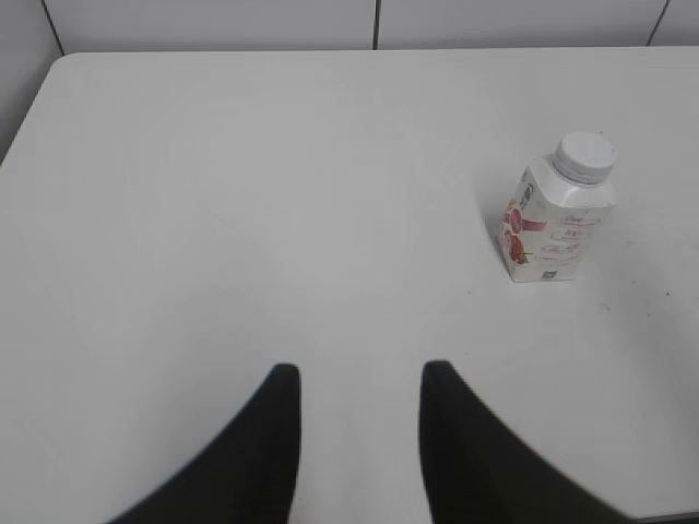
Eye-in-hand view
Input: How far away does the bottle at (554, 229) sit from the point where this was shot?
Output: 39 centimetres
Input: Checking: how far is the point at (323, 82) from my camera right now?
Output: 62 centimetres
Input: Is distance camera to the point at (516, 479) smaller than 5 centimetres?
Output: no
